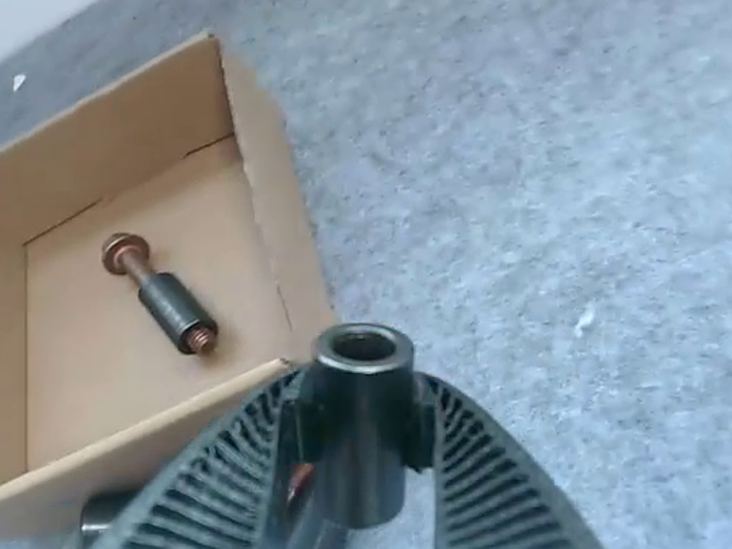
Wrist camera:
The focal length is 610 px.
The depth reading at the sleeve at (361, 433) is 11.4cm.
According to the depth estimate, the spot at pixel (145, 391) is 26.2cm from the camera.
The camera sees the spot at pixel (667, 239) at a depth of 20.4cm.
